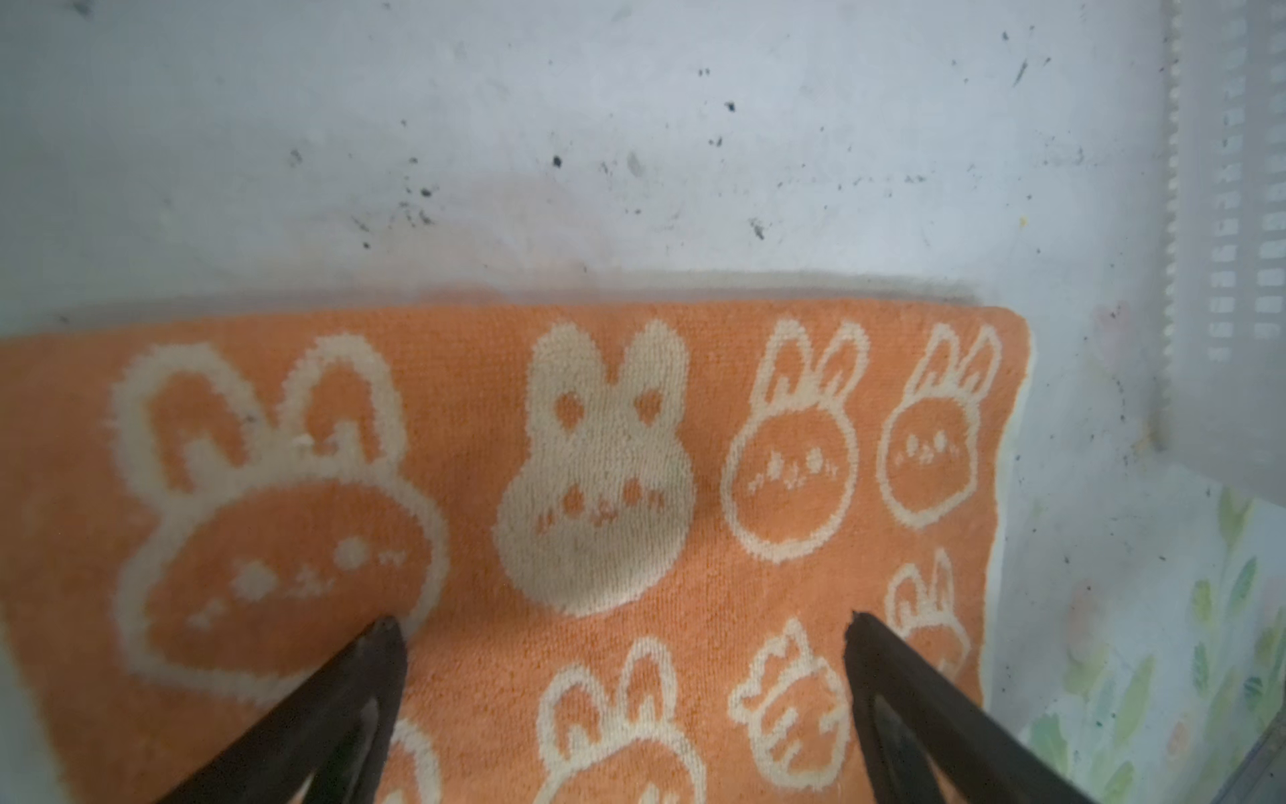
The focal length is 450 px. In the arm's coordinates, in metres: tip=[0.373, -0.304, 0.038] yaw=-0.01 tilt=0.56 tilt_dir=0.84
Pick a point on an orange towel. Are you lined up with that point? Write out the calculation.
Orange towel: at (623, 498)
Where the gripper would land: (595, 605)
Offset right in the image ≈ 0.007 m
Offset up in the image ≈ 0.025 m
Image right, in the arm's axes = (cos(yaw), sin(yaw)) = (cos(-0.01), sin(-0.01)) = (1.000, -0.010)
Image up, in the arm's axes = (-sin(yaw), cos(yaw)) = (0.010, 1.000)
Move = offset right × image right + offset up × image up = 0.007 × (1.000, -0.010) + 0.025 × (0.010, 1.000) = (0.007, 0.025) m
Target = tip + move = (0.373, -0.304) + (0.007, 0.025) = (0.380, -0.279) m
Distance to move = √(0.007² + 0.025²) = 0.026 m
Lined up (within 0.02 m)? 0.026 ≥ 0.02, so no
